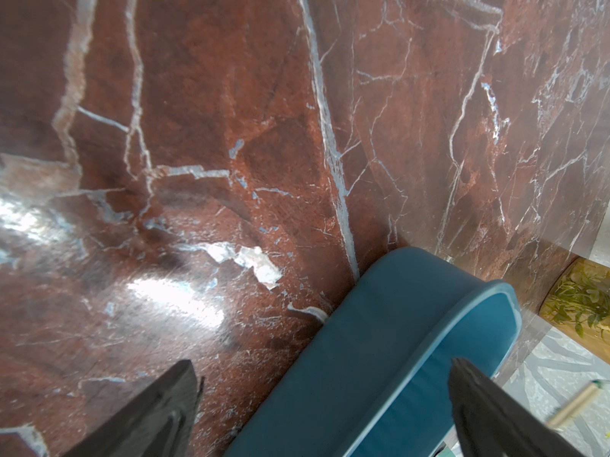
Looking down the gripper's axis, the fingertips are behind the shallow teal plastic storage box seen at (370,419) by 9 millimetres.
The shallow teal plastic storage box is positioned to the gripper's right.
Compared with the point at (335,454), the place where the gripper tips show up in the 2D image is higher.
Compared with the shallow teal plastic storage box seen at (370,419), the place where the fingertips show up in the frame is higher.
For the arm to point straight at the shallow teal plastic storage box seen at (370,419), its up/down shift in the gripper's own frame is 45 millimetres down.
